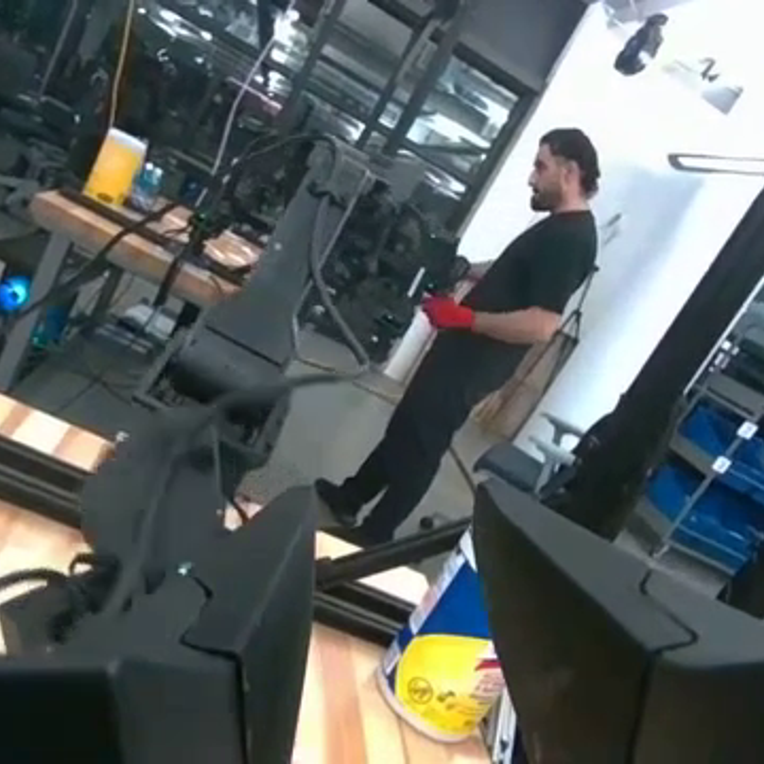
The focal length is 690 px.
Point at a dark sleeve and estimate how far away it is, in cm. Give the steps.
Position in the image: (563, 257)
Edge pixels: (547, 309), (570, 232)
Size in pixels = √((570 − 547)² + (309 − 232)²) = 80 px
Physical size ≈ 27.1 cm
Distance = focal length × physical size ÷ size in pixels = 690 × 27.1 ÷ 80 = 233.7 cm
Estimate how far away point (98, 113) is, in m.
4.265
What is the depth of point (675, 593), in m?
0.069
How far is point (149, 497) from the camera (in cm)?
32.2
